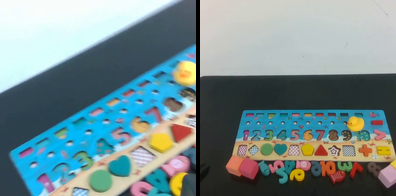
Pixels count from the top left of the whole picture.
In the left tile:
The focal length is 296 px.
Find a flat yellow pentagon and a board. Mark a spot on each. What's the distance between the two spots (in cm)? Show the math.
Flat yellow pentagon: pixel (161, 142), depth ≈ 47.2 cm
Board: pixel (31, 146), depth ≈ 52.6 cm
Gap in the image plane ≈ 21.6 cm
Depth gap = 52.6 - 47.2 = 5.4 cm
Straight-line distance = √(gap in the image plane² + depth gap²) = √(21.6² + 5.4²) = 22.3 cm
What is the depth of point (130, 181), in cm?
44.2
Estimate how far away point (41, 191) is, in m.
0.457
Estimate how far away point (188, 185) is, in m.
0.105
